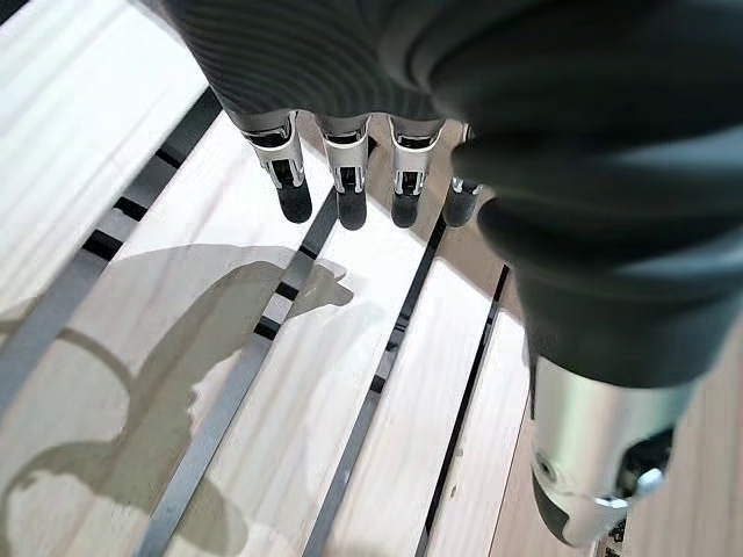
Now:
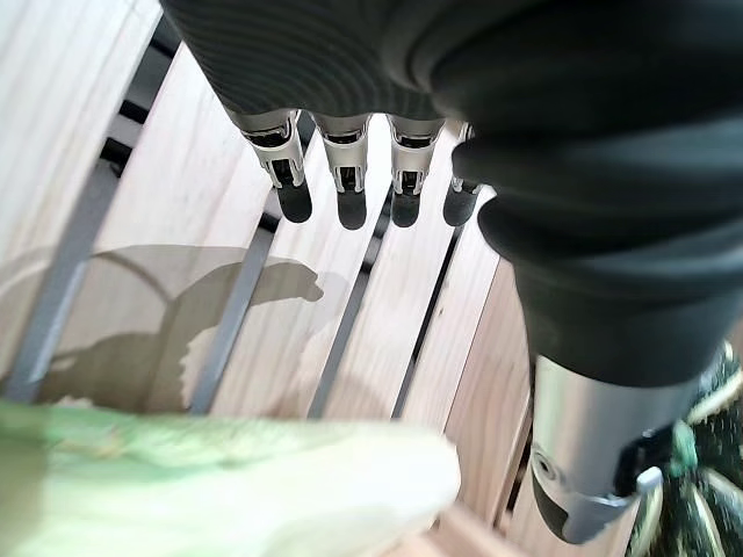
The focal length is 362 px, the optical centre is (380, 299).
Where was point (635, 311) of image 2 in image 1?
on the gripper
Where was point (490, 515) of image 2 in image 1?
out of view
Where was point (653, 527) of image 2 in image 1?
out of view
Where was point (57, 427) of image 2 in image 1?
out of view
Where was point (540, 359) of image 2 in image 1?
on the gripper
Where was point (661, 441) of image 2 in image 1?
on the gripper
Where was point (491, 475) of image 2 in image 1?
out of view
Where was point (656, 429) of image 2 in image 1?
on the gripper
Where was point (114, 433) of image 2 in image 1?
out of view
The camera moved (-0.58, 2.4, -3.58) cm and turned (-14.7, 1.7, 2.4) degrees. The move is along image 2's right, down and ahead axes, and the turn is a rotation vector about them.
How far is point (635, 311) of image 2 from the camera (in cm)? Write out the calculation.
In image 1: it moves with the camera, so can't triangulate
Depth by eye ≈ 6.6 cm
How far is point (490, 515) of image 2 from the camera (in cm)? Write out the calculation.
In image 1: out of view, so can't triangulate
Depth by eye ≈ 29.0 cm
